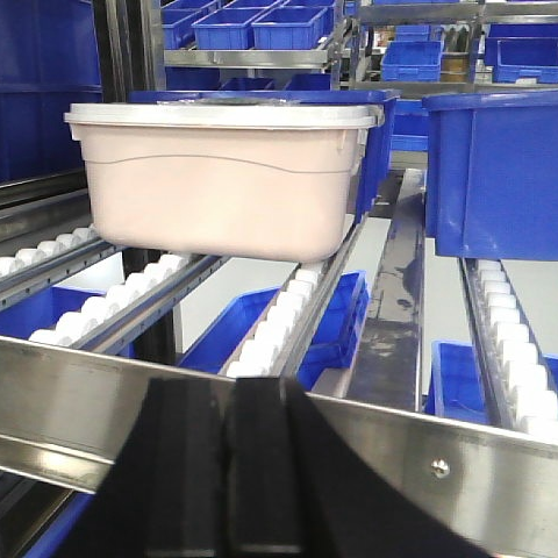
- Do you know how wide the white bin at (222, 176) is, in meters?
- 0.151 m or so.
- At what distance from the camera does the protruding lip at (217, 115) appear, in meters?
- About 0.520 m.
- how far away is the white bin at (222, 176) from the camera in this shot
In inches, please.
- 21.7 in.
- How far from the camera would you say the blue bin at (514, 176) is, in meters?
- That's 0.574 m.
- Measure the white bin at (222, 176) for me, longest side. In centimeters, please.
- Approximately 27.7 cm.
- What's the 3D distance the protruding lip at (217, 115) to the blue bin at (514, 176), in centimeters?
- Roughly 30.0 cm.
